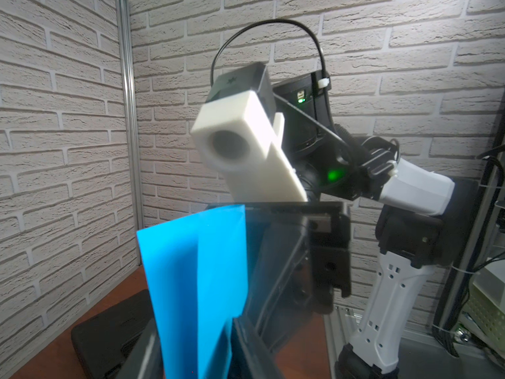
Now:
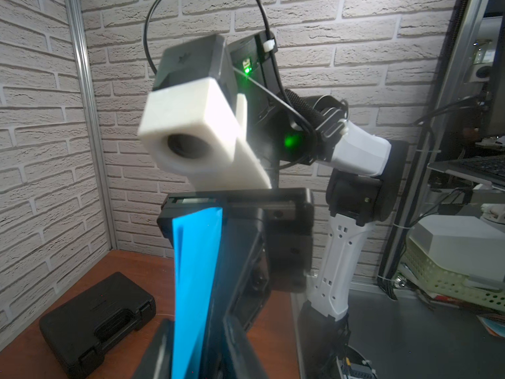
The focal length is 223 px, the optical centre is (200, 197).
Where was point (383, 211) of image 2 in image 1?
[445, 255]
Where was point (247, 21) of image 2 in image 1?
[287, 52]
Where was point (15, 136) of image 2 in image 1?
[67, 156]
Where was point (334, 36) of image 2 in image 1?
[380, 65]
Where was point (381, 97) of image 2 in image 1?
[434, 127]
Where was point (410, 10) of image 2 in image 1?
[469, 38]
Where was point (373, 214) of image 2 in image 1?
[432, 257]
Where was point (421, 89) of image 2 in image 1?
[484, 119]
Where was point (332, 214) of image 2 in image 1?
[382, 251]
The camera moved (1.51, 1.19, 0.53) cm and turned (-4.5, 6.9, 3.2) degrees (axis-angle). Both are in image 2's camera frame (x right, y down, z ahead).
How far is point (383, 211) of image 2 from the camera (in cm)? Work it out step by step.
Same point in image 1: (445, 255)
Lens distortion: small
Without the rotation = (445, 255) rotated by (4.5, -6.9, -3.2) degrees = (392, 220)
Parallax in x = 392 - 383 = 9 px, too small to triangulate
Depth ≈ 37.7 cm
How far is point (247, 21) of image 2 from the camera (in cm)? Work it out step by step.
Same point in image 1: (287, 52)
Lens distortion: small, but non-square pixels can throw off triangulation
Depth ≈ 60.7 cm
